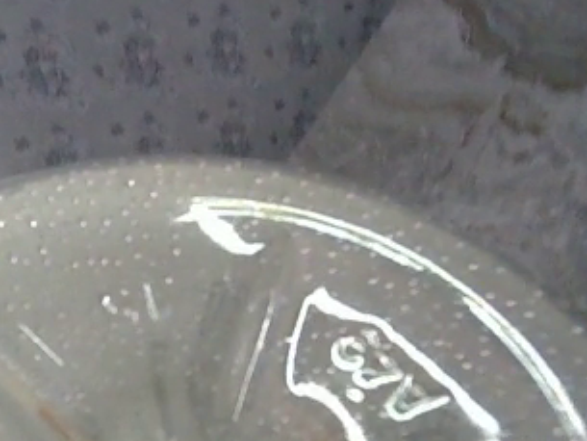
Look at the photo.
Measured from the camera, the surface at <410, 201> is 0.611 meters away.
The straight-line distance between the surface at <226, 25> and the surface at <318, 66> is 0.117 meters.
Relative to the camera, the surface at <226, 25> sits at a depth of 0.688 meters.
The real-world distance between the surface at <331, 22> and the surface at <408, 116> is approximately 0.158 meters.
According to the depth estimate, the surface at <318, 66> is 0.766 meters from the camera.
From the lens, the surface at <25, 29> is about 0.578 meters away.
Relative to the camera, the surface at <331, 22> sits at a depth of 0.758 meters.
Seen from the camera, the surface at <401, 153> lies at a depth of 0.641 meters.
